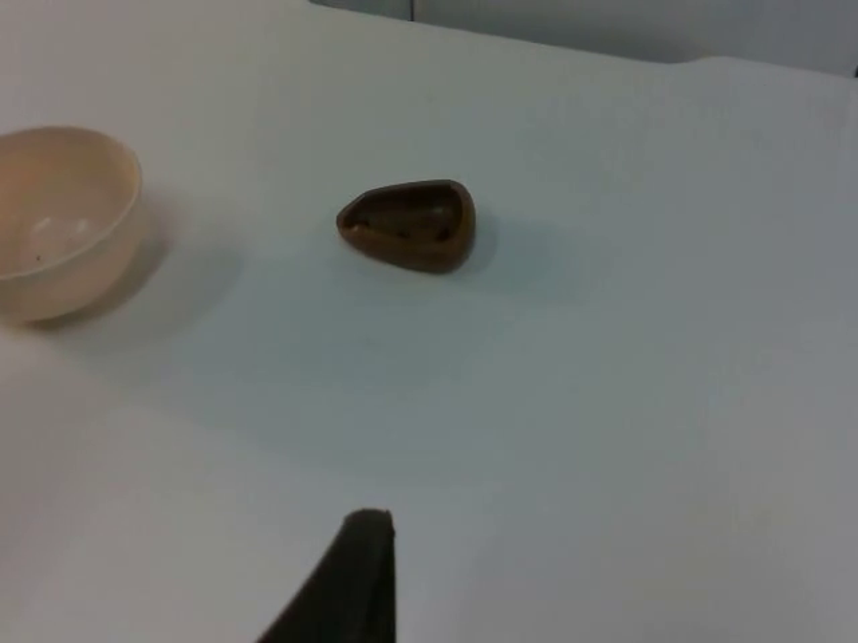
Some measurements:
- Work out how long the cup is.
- 9.4 cm
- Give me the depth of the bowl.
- 57.6 cm
